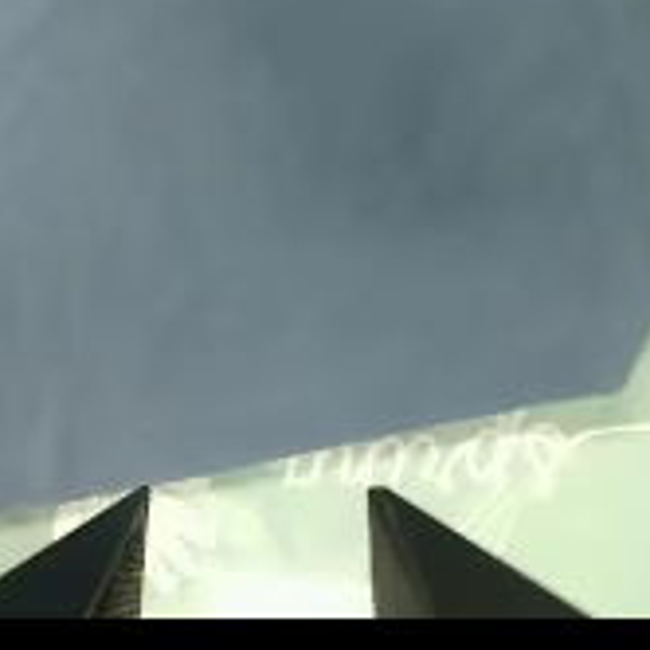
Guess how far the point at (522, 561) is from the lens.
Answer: 0.262 m
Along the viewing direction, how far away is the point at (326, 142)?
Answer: 0.255 m
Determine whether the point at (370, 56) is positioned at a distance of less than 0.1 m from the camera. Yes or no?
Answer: no
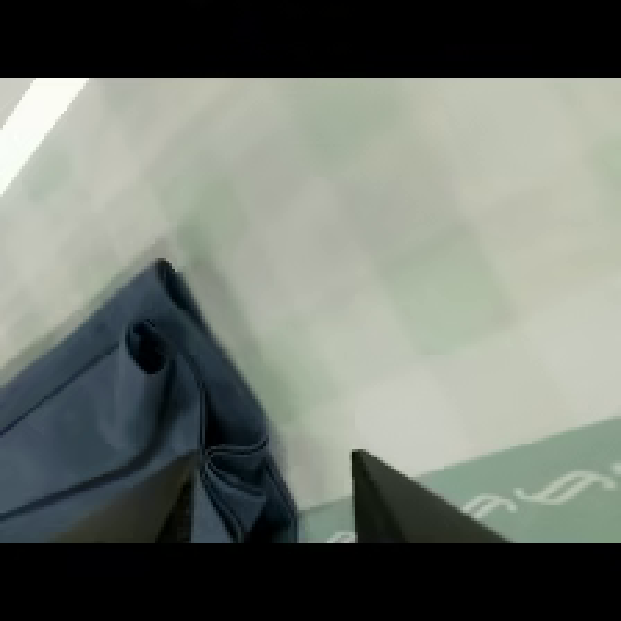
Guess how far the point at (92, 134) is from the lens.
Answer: 0.312 m
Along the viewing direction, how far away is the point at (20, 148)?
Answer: 0.348 m
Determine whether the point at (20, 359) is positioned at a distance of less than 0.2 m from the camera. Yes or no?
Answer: no
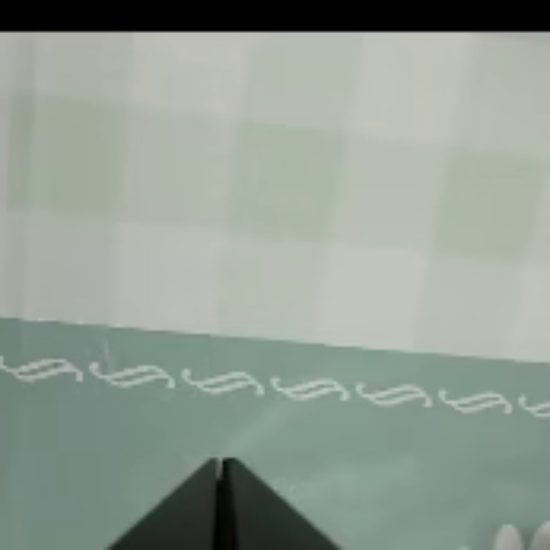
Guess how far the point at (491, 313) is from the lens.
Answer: 0.314 m
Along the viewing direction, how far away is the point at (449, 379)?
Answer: 0.317 m
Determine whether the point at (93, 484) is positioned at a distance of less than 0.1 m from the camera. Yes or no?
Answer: no
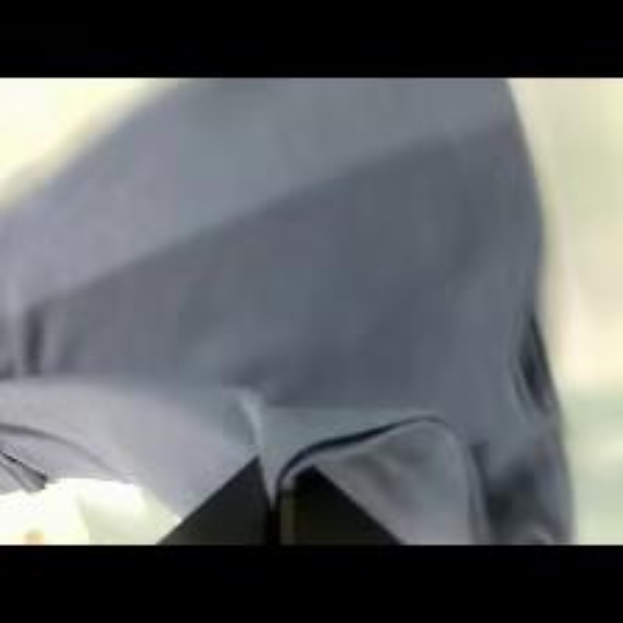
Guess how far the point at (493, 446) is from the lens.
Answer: 0.220 m
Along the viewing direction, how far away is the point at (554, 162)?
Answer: 0.171 m
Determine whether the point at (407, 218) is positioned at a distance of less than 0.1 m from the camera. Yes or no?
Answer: no
